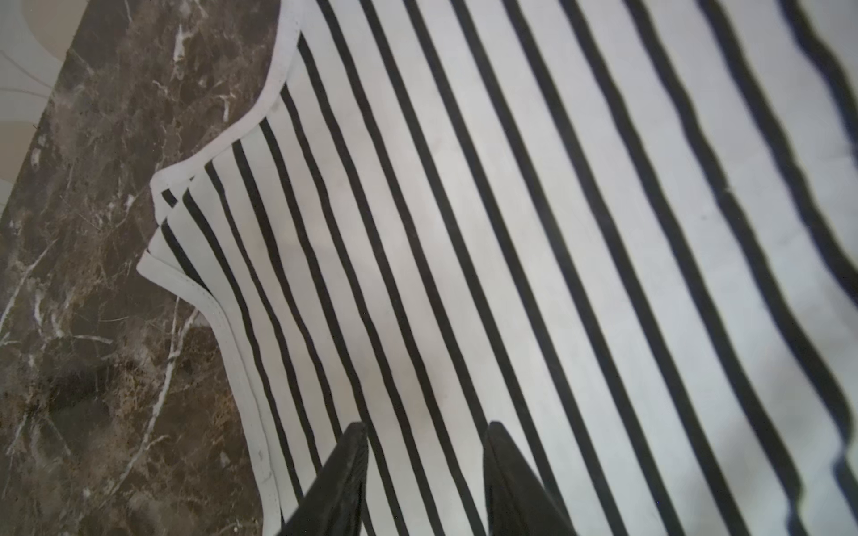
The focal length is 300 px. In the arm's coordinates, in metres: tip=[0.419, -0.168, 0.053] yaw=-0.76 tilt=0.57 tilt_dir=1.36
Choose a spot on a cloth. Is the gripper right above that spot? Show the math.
Cloth: at (519, 213)
Going straight down, the gripper lands at: (454, 388)
Gap right in the image: about 0.029 m
Gap up in the image: about 0.071 m
Image right, in the arm's axes = (cos(yaw), sin(yaw)) = (cos(-0.76), sin(-0.76)) = (0.725, -0.689)
Image up, in the arm's axes = (-sin(yaw), cos(yaw)) = (0.689, 0.725)
Move = gap right * image right + gap up * image up = 0.029 * (0.725, -0.689) + 0.071 * (0.689, 0.725) = (0.070, 0.031) m
New position = tip + move = (0.419, -0.168) + (0.070, 0.031) = (0.489, -0.137) m
Length of the move = sqrt(0.070^2 + 0.031^2) = 0.077 m
Lined up (within 0.02 m)? 0.077 >= 0.02, so no
